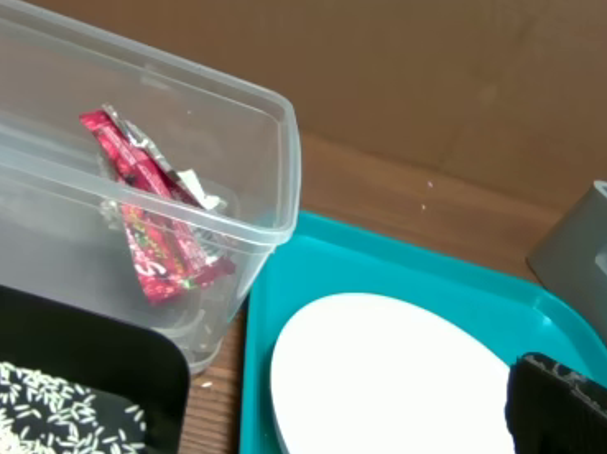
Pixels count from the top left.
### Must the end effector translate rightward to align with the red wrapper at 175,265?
no

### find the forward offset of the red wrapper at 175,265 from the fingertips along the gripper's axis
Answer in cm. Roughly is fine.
14

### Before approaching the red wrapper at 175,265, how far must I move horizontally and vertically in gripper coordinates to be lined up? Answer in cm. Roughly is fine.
left by 4 and down by 7

